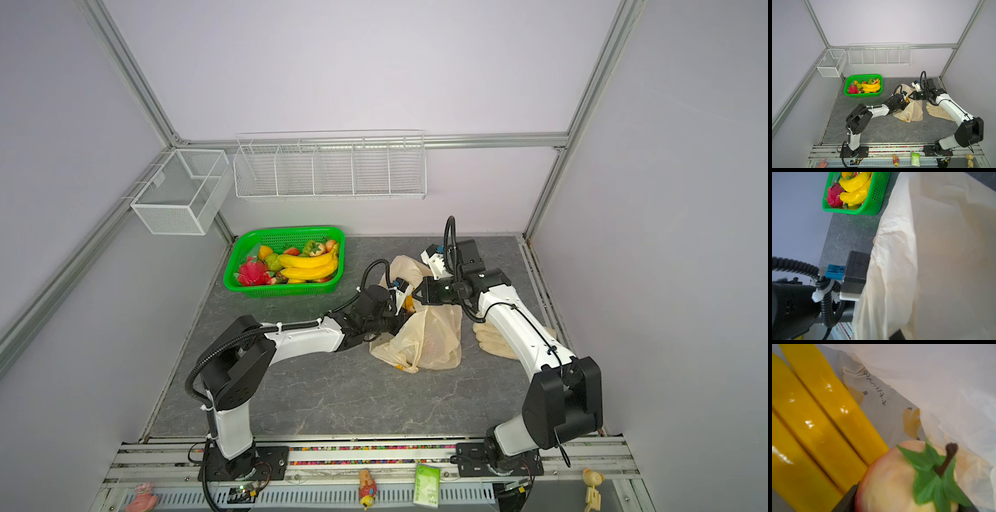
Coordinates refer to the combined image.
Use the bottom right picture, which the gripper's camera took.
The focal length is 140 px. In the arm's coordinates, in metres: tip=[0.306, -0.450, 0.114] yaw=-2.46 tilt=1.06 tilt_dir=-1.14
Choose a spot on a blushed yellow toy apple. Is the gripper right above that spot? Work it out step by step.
Blushed yellow toy apple: at (889, 484)
Spot straight below the gripper: (899, 493)
Error right in the picture ≈ -0.016 m
Error up in the picture ≈ 0.003 m
Picture right, in the arm's axes = (cos(yaw), sin(yaw)) = (cos(-2.46), sin(-2.46)) = (-0.777, -0.630)
Picture up, in the arm's axes = (-sin(yaw), cos(yaw)) = (0.630, -0.777)
Move = error right · picture right + error up · picture up = -0.016 · (-0.777, -0.630) + 0.003 · (0.630, -0.777) = (0.014, 0.008) m
Target = tip + move = (0.306, -0.450) + (0.014, 0.008) = (0.320, -0.442) m
Distance to move = √(0.014² + 0.008²) = 0.016 m
Lined up (within 0.02 m)? 0.016 < 0.02, so yes
